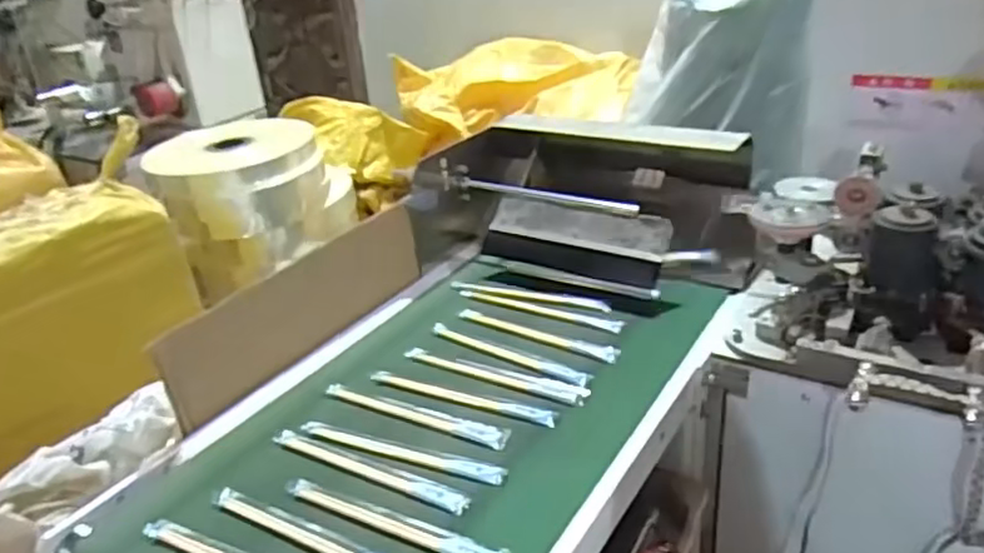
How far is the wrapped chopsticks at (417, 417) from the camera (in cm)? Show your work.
Edge pixels: (325, 393), (507, 441)
Physical size: about 19.8 cm
Size in the image = sqrt((507 - 325)^2 + (441 - 393)^2) = 188 px
Focal length: about 750 px
Distance = focal length * physical size / size in the image = 750 * 19.8 / 188 = 79.0 cm
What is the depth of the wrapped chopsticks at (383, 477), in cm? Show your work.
Edge pixels: (279, 433), (468, 507)
Physical size: about 19.5 cm
Size in the image = sqrt((468 - 279)^2 + (507 - 433)^2) = 203 px
Distance = focal length * physical size / size in the image = 750 * 19.5 / 203 = 72.0 cm
